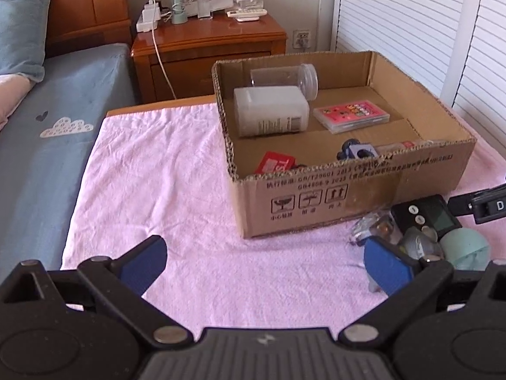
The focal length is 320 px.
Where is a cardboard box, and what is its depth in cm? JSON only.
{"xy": [330, 191], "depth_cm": 27.1}
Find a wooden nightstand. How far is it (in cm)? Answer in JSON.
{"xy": [188, 48], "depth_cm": 89.0}
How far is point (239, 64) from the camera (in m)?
0.43
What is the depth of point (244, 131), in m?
0.37
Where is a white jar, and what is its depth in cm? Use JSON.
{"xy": [265, 110], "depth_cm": 36.5}
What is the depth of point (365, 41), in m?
1.11
